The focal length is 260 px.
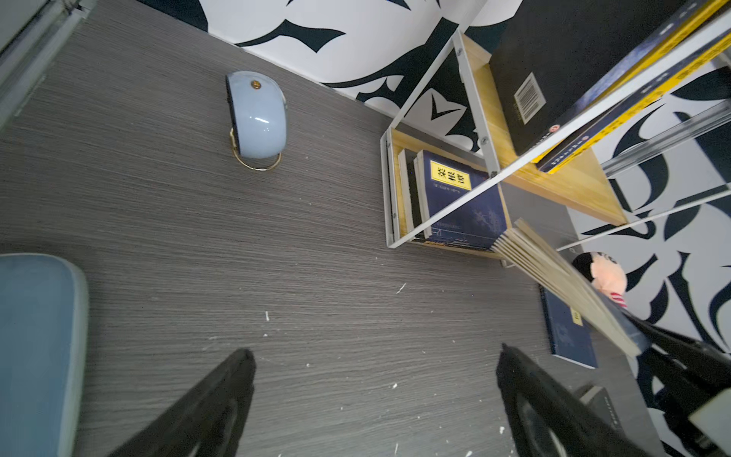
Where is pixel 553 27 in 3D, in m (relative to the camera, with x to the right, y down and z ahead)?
(0.164, -0.164, 0.235)

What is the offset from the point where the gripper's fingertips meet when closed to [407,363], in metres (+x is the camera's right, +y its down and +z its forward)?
(0.045, 0.130, 0.247)

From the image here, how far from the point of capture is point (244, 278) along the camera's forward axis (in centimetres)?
28.2

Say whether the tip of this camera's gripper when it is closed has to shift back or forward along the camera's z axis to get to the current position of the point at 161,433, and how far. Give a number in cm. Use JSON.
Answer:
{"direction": "back", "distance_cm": 4.2}

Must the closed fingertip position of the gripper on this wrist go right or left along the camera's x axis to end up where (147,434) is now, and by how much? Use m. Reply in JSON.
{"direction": "left", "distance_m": 0.045}

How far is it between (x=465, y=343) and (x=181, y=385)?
1.190 ft

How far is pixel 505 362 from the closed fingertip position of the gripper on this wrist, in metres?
0.049

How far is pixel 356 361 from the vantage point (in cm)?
30.8

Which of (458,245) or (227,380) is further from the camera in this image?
(458,245)

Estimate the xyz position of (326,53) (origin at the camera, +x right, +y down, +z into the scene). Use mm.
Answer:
(-86, -273, 451)

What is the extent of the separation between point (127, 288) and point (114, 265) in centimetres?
2.4

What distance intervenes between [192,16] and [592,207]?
0.623 m

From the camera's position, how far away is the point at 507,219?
479 millimetres

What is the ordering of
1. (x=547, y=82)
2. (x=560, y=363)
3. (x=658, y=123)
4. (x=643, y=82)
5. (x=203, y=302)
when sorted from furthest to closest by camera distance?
(x=658, y=123), (x=560, y=363), (x=203, y=302), (x=547, y=82), (x=643, y=82)

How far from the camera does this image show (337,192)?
39.0 cm

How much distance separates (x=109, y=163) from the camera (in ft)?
0.852

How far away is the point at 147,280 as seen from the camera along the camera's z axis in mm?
240

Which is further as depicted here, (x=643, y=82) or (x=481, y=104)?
(x=481, y=104)

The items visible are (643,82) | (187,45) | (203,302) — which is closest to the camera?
(643,82)

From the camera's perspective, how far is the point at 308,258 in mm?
328

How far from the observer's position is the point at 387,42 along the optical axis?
1.463ft

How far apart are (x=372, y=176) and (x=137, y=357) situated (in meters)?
0.347

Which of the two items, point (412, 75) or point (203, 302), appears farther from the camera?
point (412, 75)

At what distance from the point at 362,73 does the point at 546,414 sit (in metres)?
0.525

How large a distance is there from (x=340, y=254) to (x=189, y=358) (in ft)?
0.611

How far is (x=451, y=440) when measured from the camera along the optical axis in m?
0.330

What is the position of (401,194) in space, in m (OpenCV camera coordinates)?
(0.041, -0.035, 0.401)
